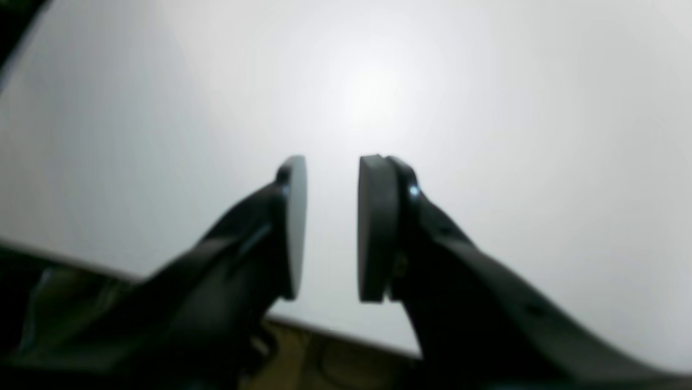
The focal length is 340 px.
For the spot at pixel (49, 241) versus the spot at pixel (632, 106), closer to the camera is the spot at pixel (49, 241).
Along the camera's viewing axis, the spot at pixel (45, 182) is 9 inches out.
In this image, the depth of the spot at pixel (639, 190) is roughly 9 inches.
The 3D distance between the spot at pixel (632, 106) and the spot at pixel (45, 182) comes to 16 inches.
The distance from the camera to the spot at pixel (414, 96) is 9 inches.
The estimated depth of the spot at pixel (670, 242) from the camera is 9 inches.
